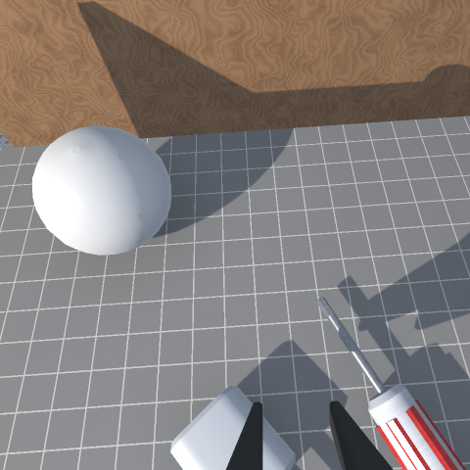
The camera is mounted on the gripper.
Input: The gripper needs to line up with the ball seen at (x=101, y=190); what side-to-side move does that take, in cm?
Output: 8.6 centimetres to the left
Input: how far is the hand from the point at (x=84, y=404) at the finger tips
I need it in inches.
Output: around 4.3 inches
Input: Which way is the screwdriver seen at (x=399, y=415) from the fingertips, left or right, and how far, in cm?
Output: 4.6 centimetres to the right
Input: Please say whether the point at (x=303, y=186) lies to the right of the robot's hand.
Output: yes
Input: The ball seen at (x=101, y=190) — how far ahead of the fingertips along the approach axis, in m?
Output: around 0.028 metres
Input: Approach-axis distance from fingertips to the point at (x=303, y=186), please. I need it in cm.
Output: around 10.1 centimetres
